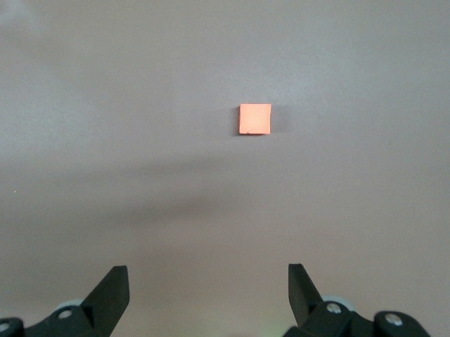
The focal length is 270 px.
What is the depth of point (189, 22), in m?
0.570
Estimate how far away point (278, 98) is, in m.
0.593
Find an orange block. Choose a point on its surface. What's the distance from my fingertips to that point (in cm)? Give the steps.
Where the fingertips would meet: pixel (208, 268), depth ≈ 16.4 cm
Orange block: pixel (255, 120), depth ≈ 57.3 cm
Forward = object depth - fingertip depth = 57.3 - 16.4 = 40.9 cm
Right of the fingertips ≈ 7.1 cm
Down from the fingertips ≈ -16.3 cm
Straight-line distance = sqrt(forward^2 + right^2 + down^2) = sqrt(40.9^2 + 7.1^2 + (-16.3)^2) = 44.6 cm
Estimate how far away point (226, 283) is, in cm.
67.6
